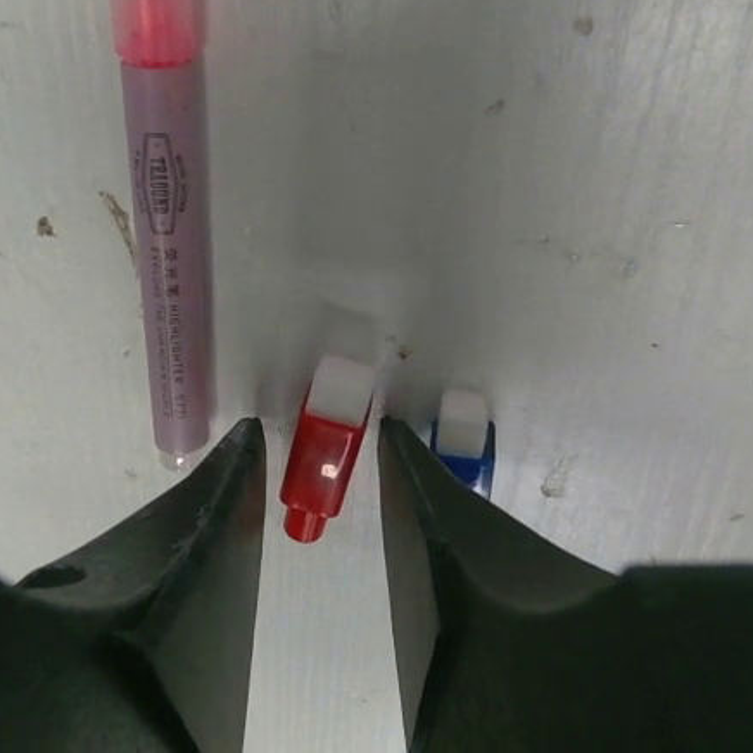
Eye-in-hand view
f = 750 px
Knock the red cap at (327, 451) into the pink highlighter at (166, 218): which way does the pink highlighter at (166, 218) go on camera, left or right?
left
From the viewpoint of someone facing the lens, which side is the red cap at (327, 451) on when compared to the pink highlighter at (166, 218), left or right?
left
